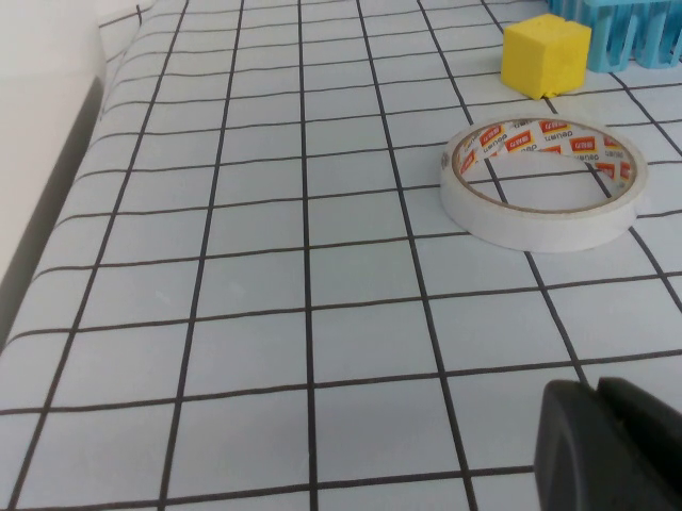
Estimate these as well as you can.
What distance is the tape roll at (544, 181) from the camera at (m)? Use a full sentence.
Relative to the camera, the tape roll at (544, 181) sits at a depth of 0.361m.
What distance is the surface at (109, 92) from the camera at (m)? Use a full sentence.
Relative to the camera, the surface at (109, 92) sits at a depth of 0.504m.
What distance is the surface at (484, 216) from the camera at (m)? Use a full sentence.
Relative to the camera, the surface at (484, 216) sits at a depth of 0.316m.
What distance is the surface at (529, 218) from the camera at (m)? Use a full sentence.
Relative to the camera, the surface at (529, 218) sits at a depth of 0.305m.
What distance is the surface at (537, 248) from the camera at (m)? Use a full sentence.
Relative to the camera, the surface at (537, 248) sits at a depth of 0.312m.
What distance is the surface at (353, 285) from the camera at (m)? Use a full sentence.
Relative to the camera, the surface at (353, 285) sits at a depth of 0.304m.
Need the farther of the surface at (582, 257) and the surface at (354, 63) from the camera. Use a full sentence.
Of the pair the surface at (582, 257) and the surface at (354, 63), the one farther out is the surface at (354, 63).
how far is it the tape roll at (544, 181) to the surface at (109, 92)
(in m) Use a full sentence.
The actual distance between the tape roll at (544, 181) and the surface at (109, 92) is close to 0.336m.
